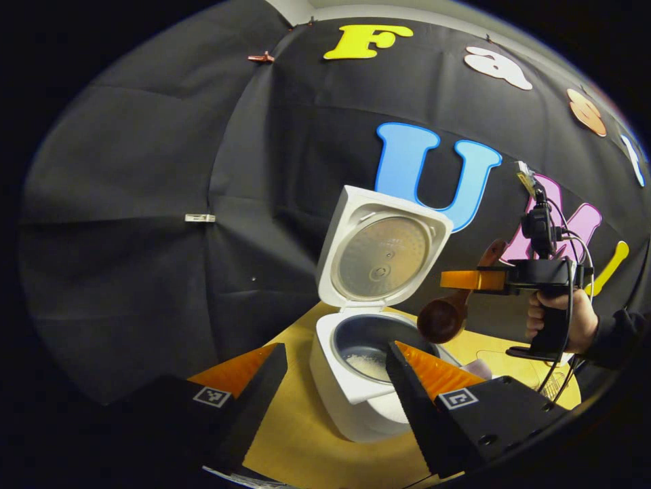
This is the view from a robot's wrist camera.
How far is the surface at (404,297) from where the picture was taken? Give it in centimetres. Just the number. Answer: 44.5
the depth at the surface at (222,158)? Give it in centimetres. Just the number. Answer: 58.7
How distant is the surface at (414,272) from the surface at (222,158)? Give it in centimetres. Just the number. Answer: 65.5
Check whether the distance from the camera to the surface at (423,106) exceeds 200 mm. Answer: yep
